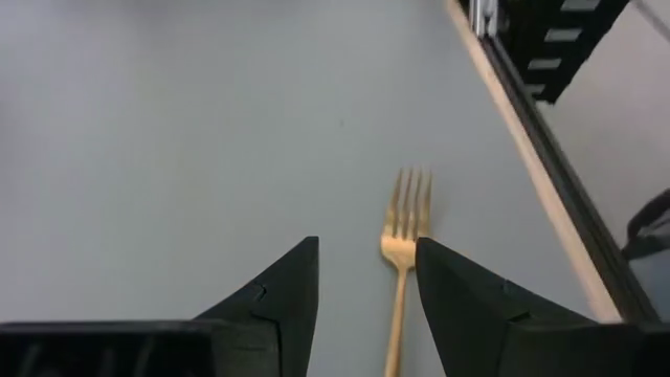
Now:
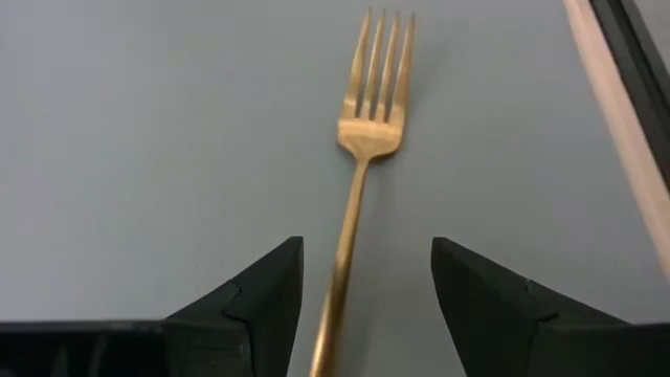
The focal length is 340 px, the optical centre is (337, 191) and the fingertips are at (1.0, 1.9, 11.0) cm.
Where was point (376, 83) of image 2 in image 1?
[406, 216]
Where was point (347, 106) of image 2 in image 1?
[386, 231]
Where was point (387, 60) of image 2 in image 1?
[413, 201]
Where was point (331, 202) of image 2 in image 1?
[380, 303]
